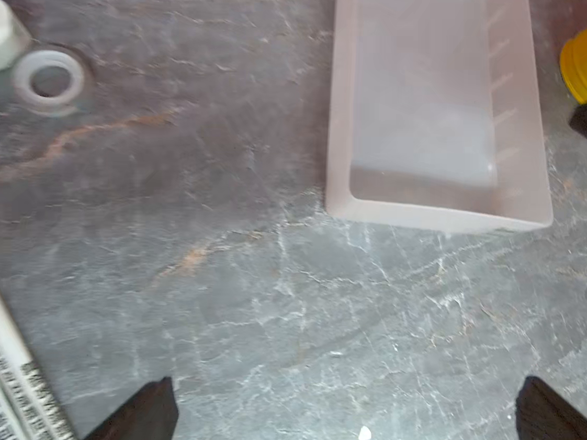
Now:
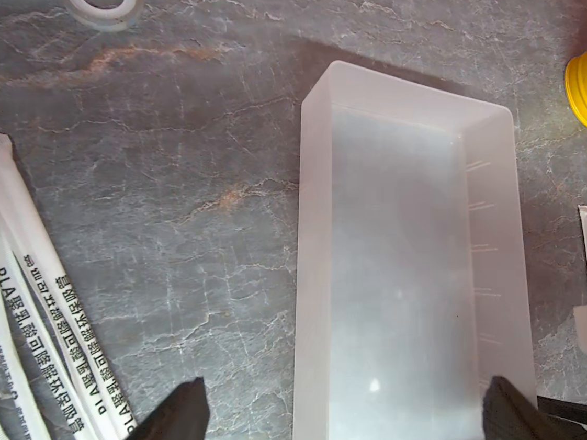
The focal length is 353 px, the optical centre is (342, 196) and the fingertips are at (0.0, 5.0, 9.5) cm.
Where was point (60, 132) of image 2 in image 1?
[21, 221]
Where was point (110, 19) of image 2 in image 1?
[59, 105]
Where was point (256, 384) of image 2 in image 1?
out of view
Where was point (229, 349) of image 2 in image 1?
[202, 414]
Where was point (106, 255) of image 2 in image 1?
[71, 334]
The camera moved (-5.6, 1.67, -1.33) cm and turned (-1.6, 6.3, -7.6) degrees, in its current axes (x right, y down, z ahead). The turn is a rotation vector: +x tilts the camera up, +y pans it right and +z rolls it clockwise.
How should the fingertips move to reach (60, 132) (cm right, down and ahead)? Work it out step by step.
In image 1: (21, 221)
Lens distortion: small
With the camera's turn undone = (21, 221) rotated by (1.6, -6.3, 7.6) degrees = (-58, 163)
Parallax in x = -58 − 60 = -118 px
Pixels from centre = -58 − 342 = -400 px
Depth = (focal length × move right − pixels from centre × move ahead) ÷ parallax = (353 × (-5.6) − (-400) × (-1.33)) ÷ (-118) = (-1976.8 − 532) ÷ (-118) = -2508.8 ÷ (-118) = 21.3 cm
Right of the camera ≈ -17.0 cm
Down from the camera ≈ -3.7 cm
From the fingertips = (right, down, depth) − fingertips = (-17.0, -3.7, 21.3) − (0.0, 5.0, 9.5) = (-17.0, -8.7, 11.8) cm
Between the fingers? no
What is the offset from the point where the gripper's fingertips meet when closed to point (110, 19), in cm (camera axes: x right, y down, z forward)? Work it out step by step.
In image 1: (59, 105)
Lens distortion: small
With the camera's turn undone = (59, 105) rotated by (1.6, -6.3, 7.6) degrees = (3, 41)
Parallax in x = 3 − 110 = -107 px
Pixels from centre = 3 − 342 = -339 px
Depth = (focal length × move right − pixels from centre × move ahead) ÷ parallax = (353 × (-5.6) − (-339) × (-1.33)) ÷ (-107) = (-1976.8 − 450.87) ÷ (-107) = -2427.67 ÷ (-107) = 22.7 cm
Right of the camera ≈ -14.9 cm
Down from the camera ≈ -10.7 cm
From the fingertips = (right, down, depth) − fingertips = (-14.9, -10.7, 22.7) − (0.0, 5.0, 9.5) = (-14.9, -15.7, 13.2) cm
Between the fingers? no
